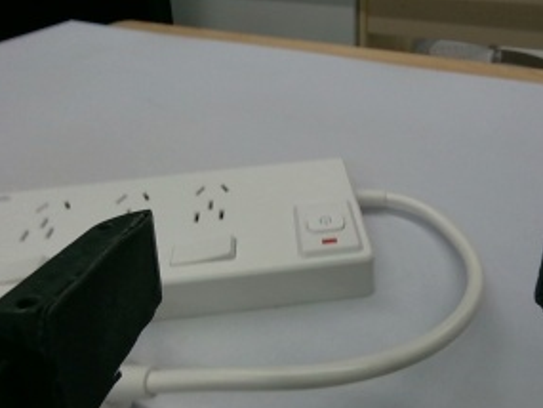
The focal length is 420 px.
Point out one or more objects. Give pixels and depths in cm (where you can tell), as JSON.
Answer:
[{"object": "cable", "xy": [467, 285]}, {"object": "strip", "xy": [193, 231], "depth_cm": 20.9}]

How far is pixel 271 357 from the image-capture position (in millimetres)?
176

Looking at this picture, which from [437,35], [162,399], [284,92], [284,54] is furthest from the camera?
[437,35]

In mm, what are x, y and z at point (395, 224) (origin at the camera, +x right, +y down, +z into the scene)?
(71, 11, 231)

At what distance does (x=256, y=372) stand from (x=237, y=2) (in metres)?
1.76

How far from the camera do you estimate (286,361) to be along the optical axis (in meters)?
0.17

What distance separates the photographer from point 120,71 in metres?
0.49

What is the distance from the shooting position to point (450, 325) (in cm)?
16.0

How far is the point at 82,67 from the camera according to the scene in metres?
0.51

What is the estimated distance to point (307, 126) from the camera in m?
0.33

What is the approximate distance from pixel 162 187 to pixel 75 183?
0.315 feet

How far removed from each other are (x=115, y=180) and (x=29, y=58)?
37.8 cm

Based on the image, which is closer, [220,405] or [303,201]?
[220,405]

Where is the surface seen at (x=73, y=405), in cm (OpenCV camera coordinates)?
(-3.0, 3.1, 6.7)

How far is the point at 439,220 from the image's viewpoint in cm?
21.5

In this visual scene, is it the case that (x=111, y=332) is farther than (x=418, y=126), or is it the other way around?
(x=418, y=126)

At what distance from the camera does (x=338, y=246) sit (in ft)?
0.61

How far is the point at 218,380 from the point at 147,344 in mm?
53
